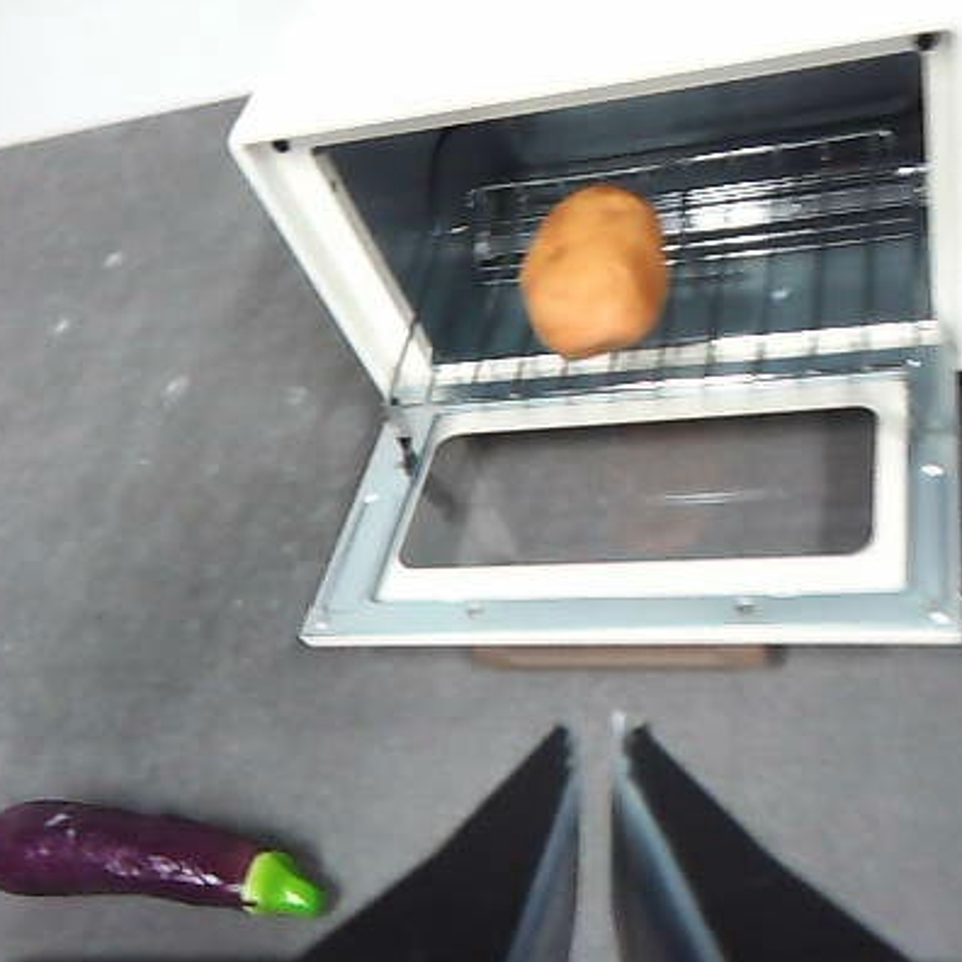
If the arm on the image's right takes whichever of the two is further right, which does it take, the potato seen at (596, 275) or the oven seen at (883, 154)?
the oven
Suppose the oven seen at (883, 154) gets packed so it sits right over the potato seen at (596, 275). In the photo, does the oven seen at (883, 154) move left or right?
left
